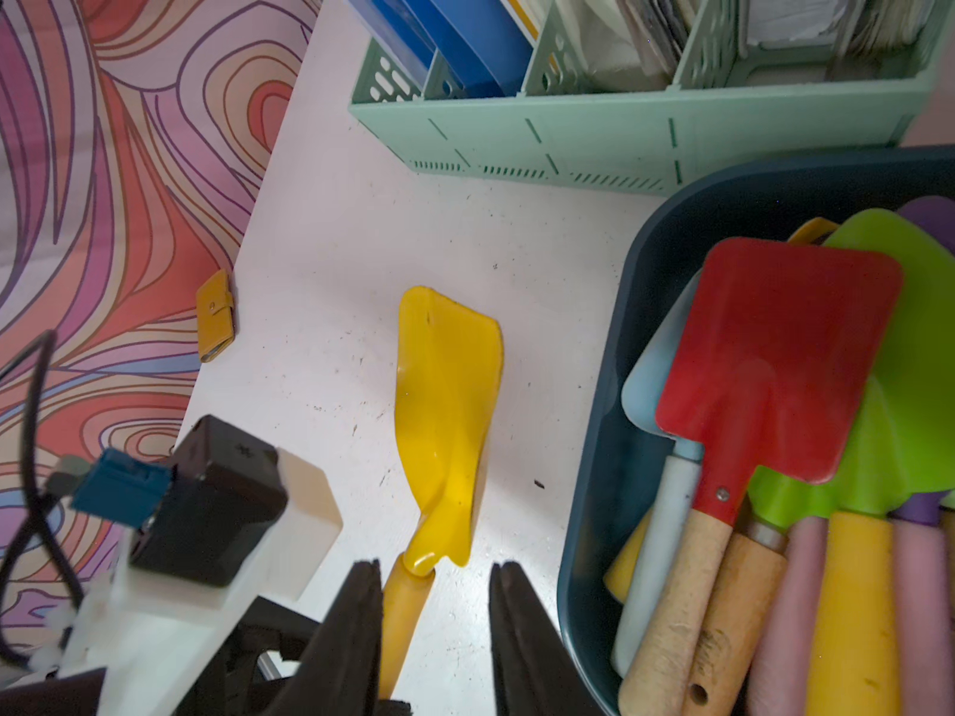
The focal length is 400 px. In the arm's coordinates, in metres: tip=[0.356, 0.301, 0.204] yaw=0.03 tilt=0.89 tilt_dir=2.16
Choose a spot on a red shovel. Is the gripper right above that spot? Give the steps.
Red shovel: pixel (791, 314)
Spot straight below the gripper: (589, 526)
Gap right in the image ≈ 0.093 m
Gap up in the image ≈ 0.087 m
Image right, in the arm's axes = (cos(yaw), sin(yaw)) = (cos(0.03), sin(0.03)) = (1.000, 0.030)
Image up, in the arm's axes = (-sin(yaw), cos(yaw)) = (-0.030, 1.000)
Move = gap right * image right + gap up * image up = 0.093 * (1.000, 0.030) + 0.087 * (-0.030, 1.000) = (0.090, 0.090) m
Goal = tip + move = (0.356, 0.301) + (0.090, 0.090) = (0.446, 0.391) m
Distance to move = sqrt(0.090^2 + 0.090^2) = 0.127 m
Lined up (within 0.02 m)? 0.127 >= 0.02, so no
